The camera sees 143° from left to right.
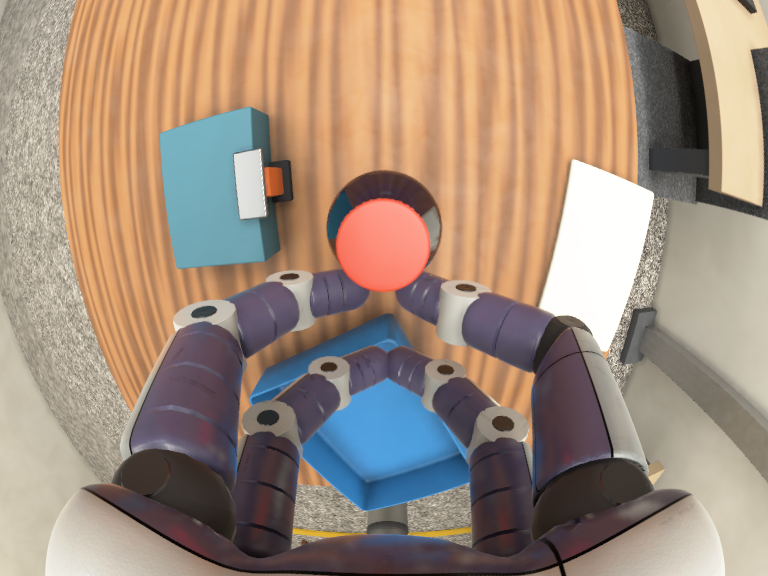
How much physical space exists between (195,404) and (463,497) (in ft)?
7.078

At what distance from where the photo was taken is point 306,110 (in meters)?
0.253

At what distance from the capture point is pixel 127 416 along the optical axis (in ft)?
4.915

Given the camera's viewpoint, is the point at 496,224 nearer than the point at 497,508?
No

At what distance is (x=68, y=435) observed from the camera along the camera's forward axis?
177.1cm

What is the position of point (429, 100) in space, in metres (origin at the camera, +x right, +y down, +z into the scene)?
(0.043, -0.176, 0.250)

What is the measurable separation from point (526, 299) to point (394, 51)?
29.4 centimetres

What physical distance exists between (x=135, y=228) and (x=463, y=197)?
387mm

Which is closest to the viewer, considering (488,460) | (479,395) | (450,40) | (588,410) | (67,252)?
(588,410)

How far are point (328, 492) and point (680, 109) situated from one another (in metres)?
2.464

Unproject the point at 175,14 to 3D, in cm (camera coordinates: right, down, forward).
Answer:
(-24.7, -32.4, 19.8)

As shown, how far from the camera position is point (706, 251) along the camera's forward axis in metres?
0.779

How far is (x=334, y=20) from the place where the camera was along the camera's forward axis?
0.219 metres

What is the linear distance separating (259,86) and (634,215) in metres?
0.437

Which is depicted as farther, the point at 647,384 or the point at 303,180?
the point at 647,384

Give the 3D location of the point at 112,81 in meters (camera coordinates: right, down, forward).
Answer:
(-0.352, -0.268, 0.220)

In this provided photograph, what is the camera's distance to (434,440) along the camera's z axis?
0.390m

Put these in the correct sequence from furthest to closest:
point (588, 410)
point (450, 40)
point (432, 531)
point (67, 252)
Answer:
1. point (432, 531)
2. point (67, 252)
3. point (450, 40)
4. point (588, 410)

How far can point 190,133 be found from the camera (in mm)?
217

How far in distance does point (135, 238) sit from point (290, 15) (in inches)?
12.44

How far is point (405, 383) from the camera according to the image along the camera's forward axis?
0.191m

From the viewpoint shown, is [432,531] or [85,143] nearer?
[85,143]

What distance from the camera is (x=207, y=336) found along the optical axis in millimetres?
93
